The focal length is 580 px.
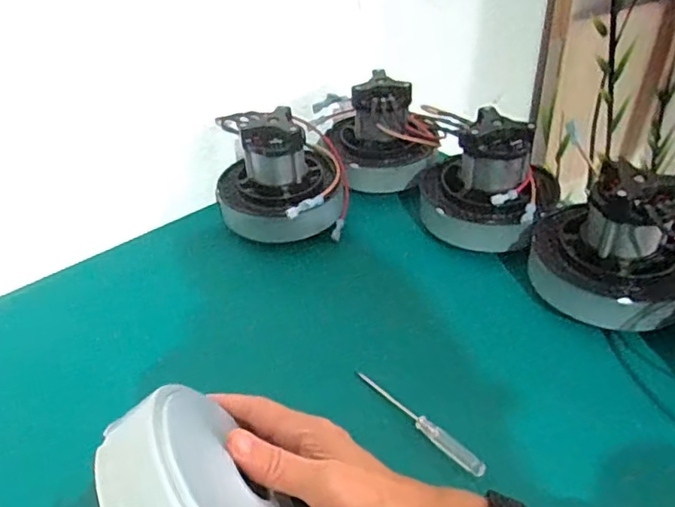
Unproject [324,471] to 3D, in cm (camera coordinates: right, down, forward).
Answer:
(-0.7, 11.1, 29.3)

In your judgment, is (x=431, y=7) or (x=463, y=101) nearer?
(x=431, y=7)

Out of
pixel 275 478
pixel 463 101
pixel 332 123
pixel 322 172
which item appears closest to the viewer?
pixel 275 478

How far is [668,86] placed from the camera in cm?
104.9

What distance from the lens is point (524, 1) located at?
2.849ft

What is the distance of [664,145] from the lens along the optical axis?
1.141 m

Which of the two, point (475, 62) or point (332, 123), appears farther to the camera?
point (475, 62)

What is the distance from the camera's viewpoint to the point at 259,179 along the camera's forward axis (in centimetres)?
57.5

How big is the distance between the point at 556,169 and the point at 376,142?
1.680ft

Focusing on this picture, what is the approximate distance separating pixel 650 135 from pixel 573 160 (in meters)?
0.204

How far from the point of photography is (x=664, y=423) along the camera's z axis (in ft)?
1.366

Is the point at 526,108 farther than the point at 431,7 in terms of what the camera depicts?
Yes

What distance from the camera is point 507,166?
0.552 m

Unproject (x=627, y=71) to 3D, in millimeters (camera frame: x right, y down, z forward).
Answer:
(478, -301, 986)

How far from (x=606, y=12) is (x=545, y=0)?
0.302ft

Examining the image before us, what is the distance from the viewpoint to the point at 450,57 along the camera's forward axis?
33.17 inches

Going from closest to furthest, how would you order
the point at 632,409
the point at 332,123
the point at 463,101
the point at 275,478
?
the point at 275,478, the point at 632,409, the point at 332,123, the point at 463,101

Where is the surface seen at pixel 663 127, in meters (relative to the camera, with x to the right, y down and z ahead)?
(0.613, -0.237, 1.128)

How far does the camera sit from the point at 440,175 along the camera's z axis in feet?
1.909

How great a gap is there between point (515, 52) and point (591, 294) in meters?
0.581

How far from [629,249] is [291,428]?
0.298m

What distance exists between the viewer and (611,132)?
1.049 metres

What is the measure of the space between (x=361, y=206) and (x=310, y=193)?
0.268ft
